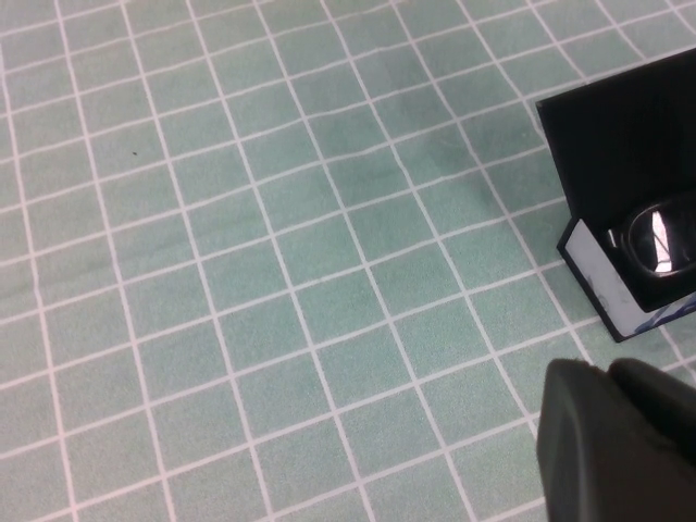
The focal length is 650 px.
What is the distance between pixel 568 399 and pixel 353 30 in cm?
43.6

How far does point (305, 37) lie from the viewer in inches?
19.12

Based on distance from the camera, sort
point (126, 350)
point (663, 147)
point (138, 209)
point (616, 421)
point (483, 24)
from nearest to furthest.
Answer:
point (616, 421)
point (663, 147)
point (126, 350)
point (138, 209)
point (483, 24)

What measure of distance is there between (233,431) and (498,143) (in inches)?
9.68

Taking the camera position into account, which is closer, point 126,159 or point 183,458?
point 183,458

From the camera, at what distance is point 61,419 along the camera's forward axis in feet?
1.195

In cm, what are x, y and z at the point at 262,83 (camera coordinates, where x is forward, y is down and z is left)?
(46.8, -13.4, 5.8)

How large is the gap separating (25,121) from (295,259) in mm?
228

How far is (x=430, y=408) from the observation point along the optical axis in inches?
13.91

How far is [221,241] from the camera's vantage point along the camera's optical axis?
1.344 ft

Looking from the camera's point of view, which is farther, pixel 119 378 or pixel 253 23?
pixel 253 23

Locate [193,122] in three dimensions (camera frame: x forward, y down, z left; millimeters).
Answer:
(456, -103, 104)

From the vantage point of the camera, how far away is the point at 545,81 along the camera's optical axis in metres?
0.452

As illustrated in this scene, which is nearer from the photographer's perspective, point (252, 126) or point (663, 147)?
point (663, 147)

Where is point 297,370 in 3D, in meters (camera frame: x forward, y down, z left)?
(0.368, 0.055, 0.026)

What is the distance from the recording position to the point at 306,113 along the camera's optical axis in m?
0.453

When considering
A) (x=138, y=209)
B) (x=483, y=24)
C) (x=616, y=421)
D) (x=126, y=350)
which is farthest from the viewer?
(x=483, y=24)

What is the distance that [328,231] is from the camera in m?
0.408

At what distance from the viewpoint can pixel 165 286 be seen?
15.67 inches

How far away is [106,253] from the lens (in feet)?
1.350

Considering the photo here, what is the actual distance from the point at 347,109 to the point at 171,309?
181 mm

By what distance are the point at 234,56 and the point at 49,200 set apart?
165 millimetres

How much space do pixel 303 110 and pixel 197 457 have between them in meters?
0.240
